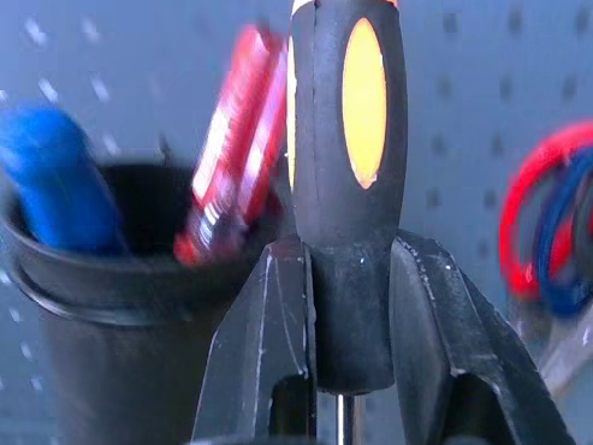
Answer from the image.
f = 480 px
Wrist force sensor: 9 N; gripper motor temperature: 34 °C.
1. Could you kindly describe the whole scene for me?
A dark gripper holds a tool with a black and orange handle and a metal shaft in front of a bluish-grey pegboard. To the left is a black cup containing a blue item and some shiny red items. On the right, blurry red and dark blue loops are visible.
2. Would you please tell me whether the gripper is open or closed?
Closed around a handle.
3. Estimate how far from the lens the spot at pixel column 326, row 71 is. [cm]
Around 9.1cm
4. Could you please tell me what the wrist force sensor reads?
The wrist force sensor reads 9 N.
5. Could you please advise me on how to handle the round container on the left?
Keep it upright and move it gently so the items inside don't spill out.
